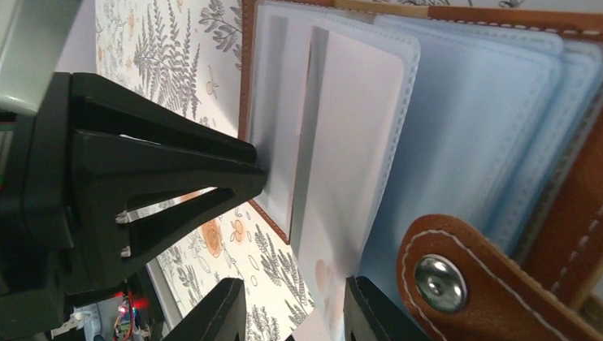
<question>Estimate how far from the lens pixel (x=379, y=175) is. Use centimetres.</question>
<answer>Its depth is about 10.1 cm.</answer>
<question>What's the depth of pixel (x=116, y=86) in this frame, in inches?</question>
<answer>Around 5.4 in.</answer>
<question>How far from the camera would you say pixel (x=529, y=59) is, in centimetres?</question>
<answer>I'd estimate 7.9 cm.</answer>
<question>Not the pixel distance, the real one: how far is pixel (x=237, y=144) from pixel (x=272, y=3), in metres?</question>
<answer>About 0.062 m apart.</answer>
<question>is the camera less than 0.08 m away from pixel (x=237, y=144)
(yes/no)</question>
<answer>no</answer>
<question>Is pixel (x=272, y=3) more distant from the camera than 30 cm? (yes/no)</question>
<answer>no</answer>
